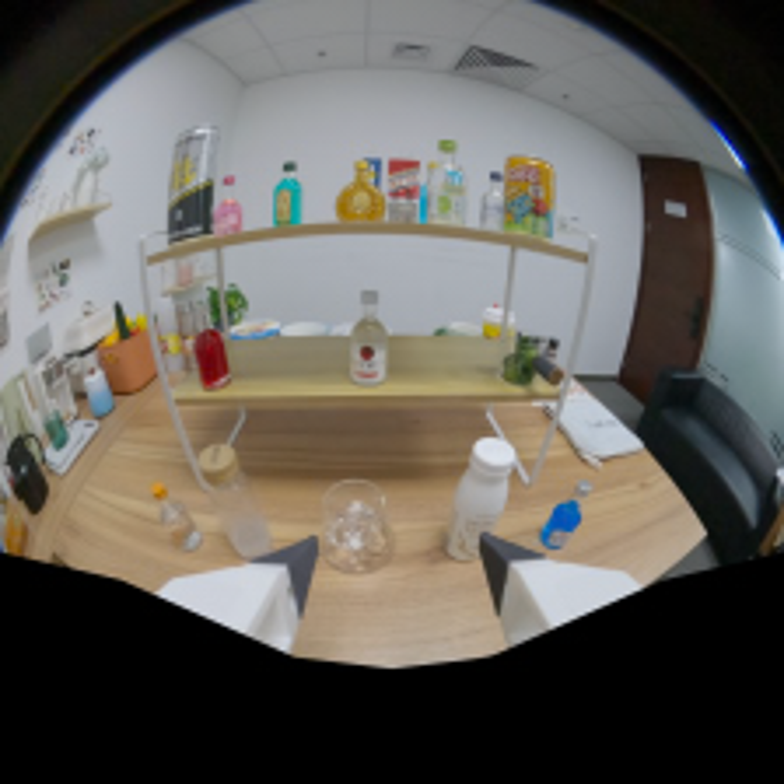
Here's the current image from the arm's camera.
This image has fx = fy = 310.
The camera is 12.3 inches above the tabletop.
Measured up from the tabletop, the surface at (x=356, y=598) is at 0.0 inches.
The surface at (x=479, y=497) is 4.4 inches above the tabletop.
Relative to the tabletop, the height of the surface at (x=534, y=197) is 14.7 inches.
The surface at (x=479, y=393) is 6.3 inches above the tabletop.
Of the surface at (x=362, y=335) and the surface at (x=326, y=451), the surface at (x=362, y=335) is higher.
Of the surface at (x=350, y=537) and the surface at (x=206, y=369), the surface at (x=350, y=537) is lower.
